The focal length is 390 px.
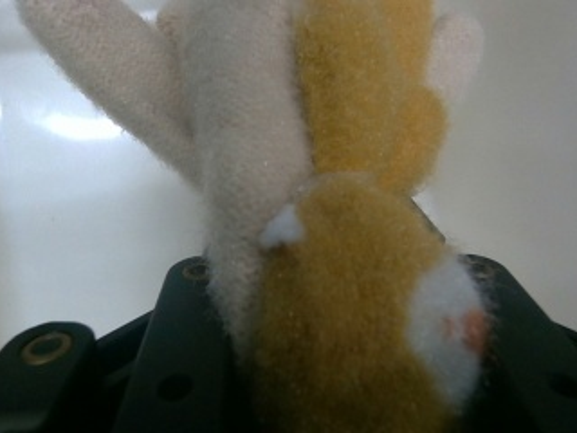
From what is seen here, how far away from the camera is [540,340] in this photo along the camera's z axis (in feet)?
0.20

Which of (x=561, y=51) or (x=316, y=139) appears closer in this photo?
(x=316, y=139)

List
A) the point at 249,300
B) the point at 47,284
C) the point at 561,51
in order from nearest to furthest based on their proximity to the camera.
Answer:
the point at 249,300
the point at 47,284
the point at 561,51

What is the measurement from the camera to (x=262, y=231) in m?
0.07

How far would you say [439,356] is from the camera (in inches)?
2.34

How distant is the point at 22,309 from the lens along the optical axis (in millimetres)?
176

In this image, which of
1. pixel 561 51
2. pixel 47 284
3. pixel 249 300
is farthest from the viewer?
pixel 561 51

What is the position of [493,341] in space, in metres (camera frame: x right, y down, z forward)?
(0.033, 0.020, 0.062)

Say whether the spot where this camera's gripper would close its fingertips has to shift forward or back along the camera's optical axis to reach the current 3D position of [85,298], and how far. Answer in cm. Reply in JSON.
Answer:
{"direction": "forward", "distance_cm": 6.9}

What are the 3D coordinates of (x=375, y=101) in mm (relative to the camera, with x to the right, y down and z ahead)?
(17, -22, 77)

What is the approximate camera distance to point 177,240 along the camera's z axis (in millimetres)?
191

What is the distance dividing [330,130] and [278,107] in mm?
11

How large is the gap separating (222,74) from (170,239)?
129mm

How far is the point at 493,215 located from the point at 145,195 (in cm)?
17.3

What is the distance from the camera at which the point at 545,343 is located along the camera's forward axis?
2.42 inches

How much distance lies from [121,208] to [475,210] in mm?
173

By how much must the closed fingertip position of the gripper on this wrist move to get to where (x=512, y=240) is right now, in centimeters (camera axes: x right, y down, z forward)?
(10.3, 0.6, 8.4)

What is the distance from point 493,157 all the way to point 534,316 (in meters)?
0.15

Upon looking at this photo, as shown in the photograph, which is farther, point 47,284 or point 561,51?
point 561,51

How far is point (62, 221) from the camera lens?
18.3 centimetres

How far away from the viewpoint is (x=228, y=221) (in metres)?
0.07

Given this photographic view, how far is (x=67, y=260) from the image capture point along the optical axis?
0.18 m

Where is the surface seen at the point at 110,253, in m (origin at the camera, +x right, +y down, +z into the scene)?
(-0.085, 0.018, 0.185)

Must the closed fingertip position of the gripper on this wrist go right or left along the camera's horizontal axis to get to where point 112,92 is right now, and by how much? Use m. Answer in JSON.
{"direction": "left", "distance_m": 0.048}

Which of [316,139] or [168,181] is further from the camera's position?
[168,181]

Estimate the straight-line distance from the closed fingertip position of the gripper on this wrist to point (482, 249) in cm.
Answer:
11.7
